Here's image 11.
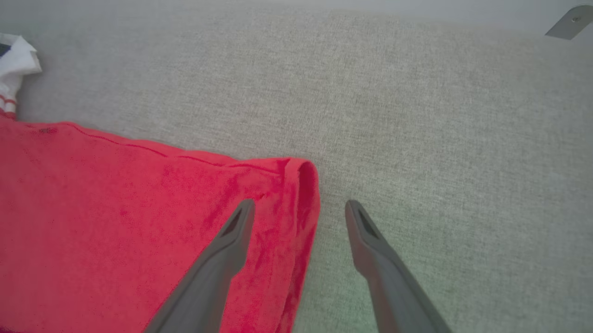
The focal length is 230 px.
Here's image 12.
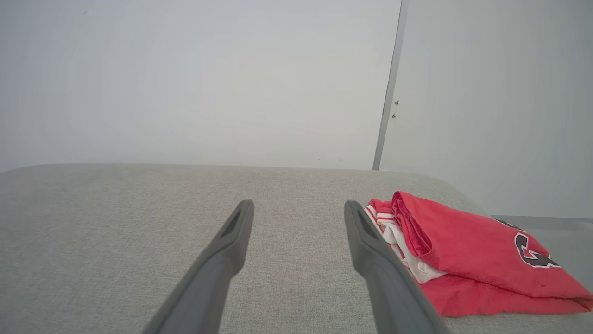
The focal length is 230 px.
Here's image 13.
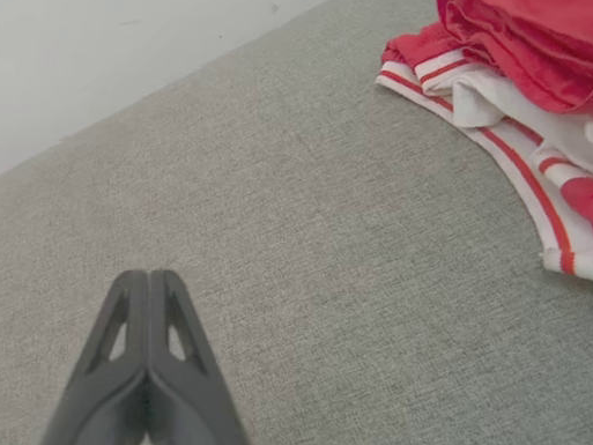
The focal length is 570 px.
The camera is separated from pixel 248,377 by 21.4 centimetres.
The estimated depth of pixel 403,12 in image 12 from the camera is 51.8 centimetres.
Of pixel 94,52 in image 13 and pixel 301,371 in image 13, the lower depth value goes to pixel 301,371 in image 13.
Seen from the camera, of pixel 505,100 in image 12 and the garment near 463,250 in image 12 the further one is pixel 505,100 in image 12.
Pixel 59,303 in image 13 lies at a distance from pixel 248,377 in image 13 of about 11.3 centimetres.
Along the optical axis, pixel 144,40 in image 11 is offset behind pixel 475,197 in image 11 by 7.2 centimetres.
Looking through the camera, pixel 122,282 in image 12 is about 23.2 centimetres away.
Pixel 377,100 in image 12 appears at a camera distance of 60.3 centimetres.
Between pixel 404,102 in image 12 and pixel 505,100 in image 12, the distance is 28.7 centimetres.
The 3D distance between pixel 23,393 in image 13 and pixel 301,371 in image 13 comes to 12.5 centimetres.
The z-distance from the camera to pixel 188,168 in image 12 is 47.4 centimetres.
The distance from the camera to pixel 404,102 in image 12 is 66.1 centimetres.
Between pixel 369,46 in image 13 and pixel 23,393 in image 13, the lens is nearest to pixel 23,393 in image 13.
